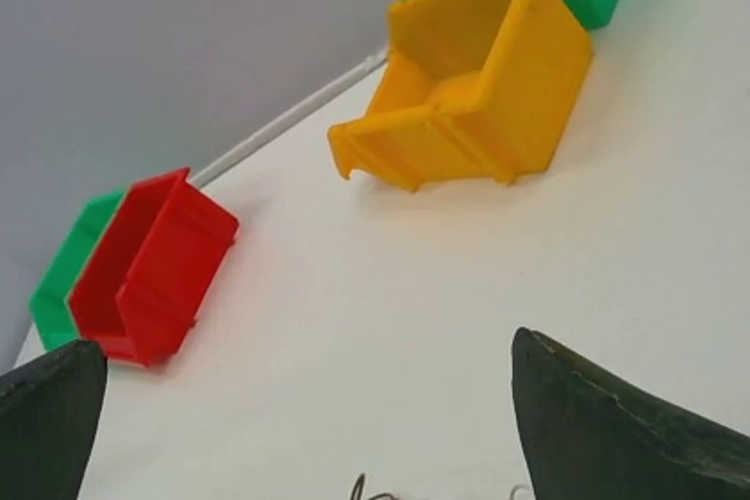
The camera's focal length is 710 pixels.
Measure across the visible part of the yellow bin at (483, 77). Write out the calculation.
True size ~ 17.9 cm
Edges: (331, 141), (589, 37)
Apparent size = sqrt((589 - 331)**2 + (141 - 37)**2) = 278 px
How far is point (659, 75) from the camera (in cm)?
40.8
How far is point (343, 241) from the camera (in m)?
0.55
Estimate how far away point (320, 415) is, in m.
0.45
